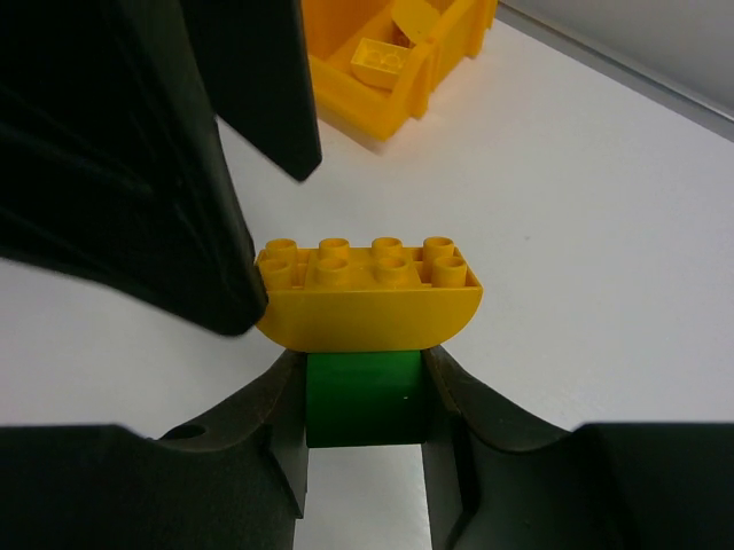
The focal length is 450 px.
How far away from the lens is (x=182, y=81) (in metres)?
0.064

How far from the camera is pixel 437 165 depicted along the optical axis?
367mm

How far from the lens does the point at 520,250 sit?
33.4 cm

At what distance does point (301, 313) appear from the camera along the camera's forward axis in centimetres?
12.1

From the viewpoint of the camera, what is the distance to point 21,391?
0.994 ft

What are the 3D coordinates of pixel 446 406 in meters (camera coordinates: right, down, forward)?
(0.015, 0.025, 0.090)

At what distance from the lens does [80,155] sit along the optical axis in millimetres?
69

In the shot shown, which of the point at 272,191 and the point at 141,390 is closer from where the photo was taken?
the point at 141,390

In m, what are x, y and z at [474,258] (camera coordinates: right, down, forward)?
(0.075, -0.015, 0.333)

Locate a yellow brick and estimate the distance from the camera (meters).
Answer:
[367,292], 0.119 meters

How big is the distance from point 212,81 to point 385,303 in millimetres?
91

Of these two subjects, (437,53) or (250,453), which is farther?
(437,53)

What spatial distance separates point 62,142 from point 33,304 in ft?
1.093

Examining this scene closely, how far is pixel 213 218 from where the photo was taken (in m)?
0.077

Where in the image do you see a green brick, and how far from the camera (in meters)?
(365,413), 0.120 meters

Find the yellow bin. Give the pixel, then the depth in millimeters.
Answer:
(367, 109), 345 millimeters

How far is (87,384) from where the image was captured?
0.303 m

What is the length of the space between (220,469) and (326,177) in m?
0.331

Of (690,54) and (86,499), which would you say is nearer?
(86,499)

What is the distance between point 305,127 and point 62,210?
9.0cm
